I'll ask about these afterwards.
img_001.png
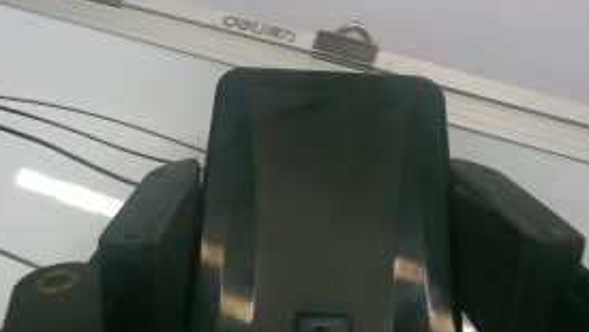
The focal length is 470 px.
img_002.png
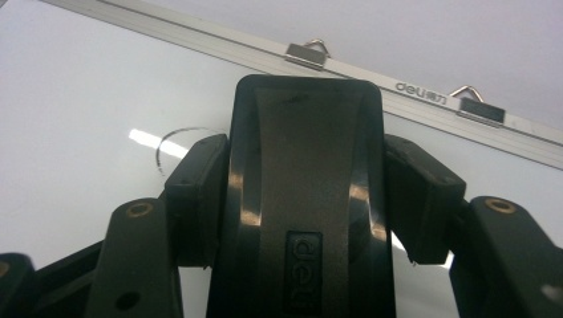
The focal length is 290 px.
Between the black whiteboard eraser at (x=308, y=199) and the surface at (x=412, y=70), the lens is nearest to the black whiteboard eraser at (x=308, y=199).
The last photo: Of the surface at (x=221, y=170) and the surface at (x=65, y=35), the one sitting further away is the surface at (x=65, y=35).
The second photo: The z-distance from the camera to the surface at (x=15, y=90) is 5.1 inches.
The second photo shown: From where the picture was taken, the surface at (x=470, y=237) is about 2.5 inches away.
